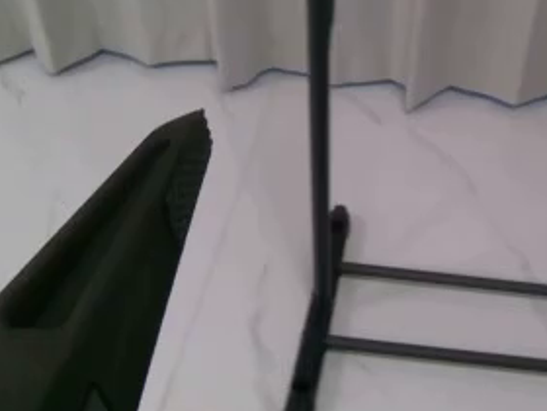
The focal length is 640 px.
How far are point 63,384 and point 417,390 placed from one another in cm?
82.5

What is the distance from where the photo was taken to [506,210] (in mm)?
1143

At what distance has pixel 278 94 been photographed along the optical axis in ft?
4.687

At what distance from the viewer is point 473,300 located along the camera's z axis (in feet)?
3.268

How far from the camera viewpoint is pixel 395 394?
88.8 centimetres

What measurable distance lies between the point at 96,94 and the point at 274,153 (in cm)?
42.8

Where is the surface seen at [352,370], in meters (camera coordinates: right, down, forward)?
(0.116, 0.233, 0.918)

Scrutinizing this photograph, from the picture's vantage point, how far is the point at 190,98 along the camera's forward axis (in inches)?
55.08

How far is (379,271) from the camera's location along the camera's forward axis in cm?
103.6

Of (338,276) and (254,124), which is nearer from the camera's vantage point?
(338,276)

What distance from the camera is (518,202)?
1154 millimetres

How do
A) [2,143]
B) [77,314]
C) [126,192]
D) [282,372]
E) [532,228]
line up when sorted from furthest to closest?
[2,143] > [532,228] > [282,372] > [126,192] > [77,314]

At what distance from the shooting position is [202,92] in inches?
56.61

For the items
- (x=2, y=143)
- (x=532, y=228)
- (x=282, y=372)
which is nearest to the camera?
(x=282, y=372)

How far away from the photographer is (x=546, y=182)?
1.192 meters

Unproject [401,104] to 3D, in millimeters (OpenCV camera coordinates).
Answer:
(288, -226, 1392)

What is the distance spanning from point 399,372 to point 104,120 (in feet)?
2.643

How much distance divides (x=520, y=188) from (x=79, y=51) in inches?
39.67

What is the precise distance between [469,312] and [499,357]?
0.314 ft

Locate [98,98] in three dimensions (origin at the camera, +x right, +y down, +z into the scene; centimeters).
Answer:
(-36.1, -22.9, 142.6)

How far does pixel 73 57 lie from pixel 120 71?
10.1cm

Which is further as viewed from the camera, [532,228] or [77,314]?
[532,228]
